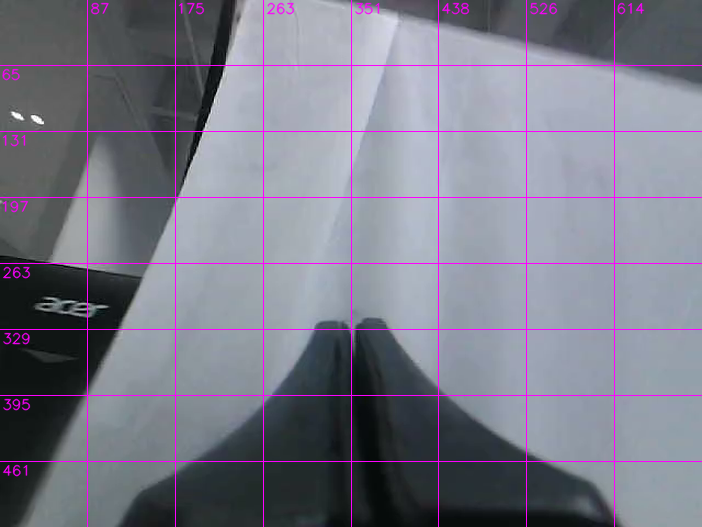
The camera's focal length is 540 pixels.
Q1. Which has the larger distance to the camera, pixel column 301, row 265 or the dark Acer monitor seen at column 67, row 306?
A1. The dark Acer monitor seen at column 67, row 306

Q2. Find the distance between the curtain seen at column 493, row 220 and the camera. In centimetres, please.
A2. Roughly 79.7 cm

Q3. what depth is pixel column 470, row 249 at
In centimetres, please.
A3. Roughly 78.7 cm

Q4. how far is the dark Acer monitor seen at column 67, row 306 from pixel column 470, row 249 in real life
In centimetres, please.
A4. Roughly 62.3 cm

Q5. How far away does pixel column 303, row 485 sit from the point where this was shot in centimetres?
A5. Roughly 5.7 cm

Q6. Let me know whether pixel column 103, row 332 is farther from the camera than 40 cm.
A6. Yes

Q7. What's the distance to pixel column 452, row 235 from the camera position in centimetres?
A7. Roughly 79.2 cm

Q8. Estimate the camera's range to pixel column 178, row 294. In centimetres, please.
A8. Roughly 68.2 cm

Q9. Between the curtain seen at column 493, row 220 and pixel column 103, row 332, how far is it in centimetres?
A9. Roughly 60.5 cm

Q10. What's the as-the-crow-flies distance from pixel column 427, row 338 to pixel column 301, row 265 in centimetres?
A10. Roughly 20.0 cm

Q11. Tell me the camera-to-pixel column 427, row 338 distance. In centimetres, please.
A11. Roughly 74.1 cm

